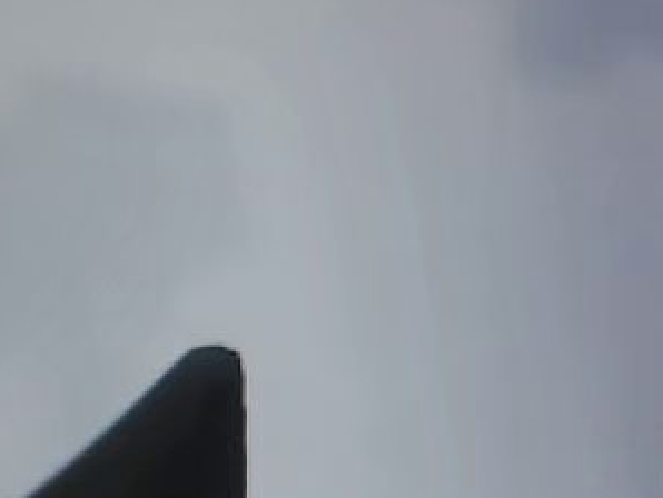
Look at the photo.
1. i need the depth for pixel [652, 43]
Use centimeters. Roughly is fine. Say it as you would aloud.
twenty-six centimetres
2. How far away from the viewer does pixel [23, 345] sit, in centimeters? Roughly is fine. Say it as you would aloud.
twenty-eight centimetres
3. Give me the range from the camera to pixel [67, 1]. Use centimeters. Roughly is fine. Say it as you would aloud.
twenty-seven centimetres
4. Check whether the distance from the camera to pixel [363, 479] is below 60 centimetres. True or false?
true
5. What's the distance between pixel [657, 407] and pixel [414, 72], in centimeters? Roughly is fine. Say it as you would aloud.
ten centimetres
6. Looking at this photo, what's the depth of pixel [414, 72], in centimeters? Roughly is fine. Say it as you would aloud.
twenty-seven centimetres
